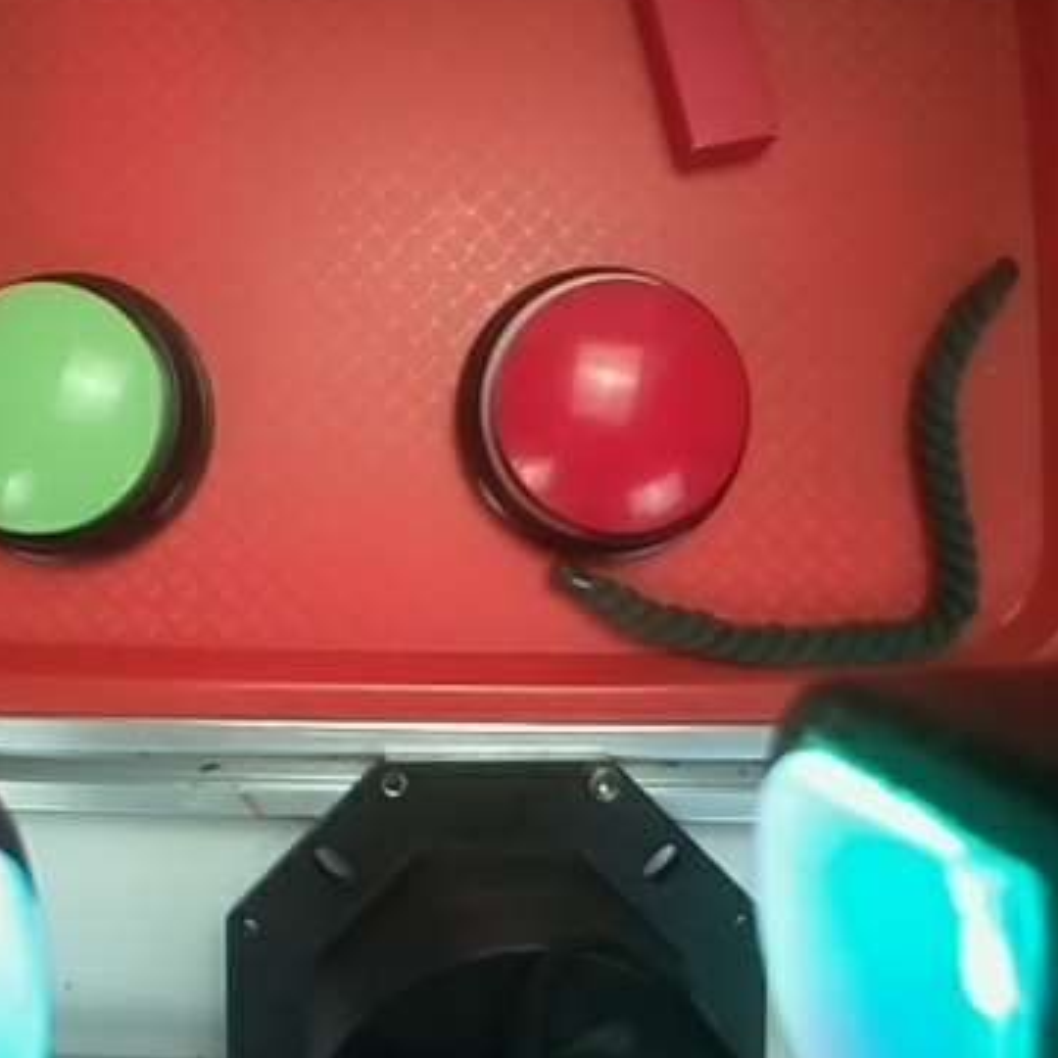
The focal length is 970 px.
Side to side, the width of the red button @ (621, 412) is about eight centimetres.
The range from the camera to the green button @ (45, 412) is twenty-six centimetres.
In the real scene, the red tray @ (310, 4) and the green button @ (45, 412) are separated by fifteen centimetres, point to point.
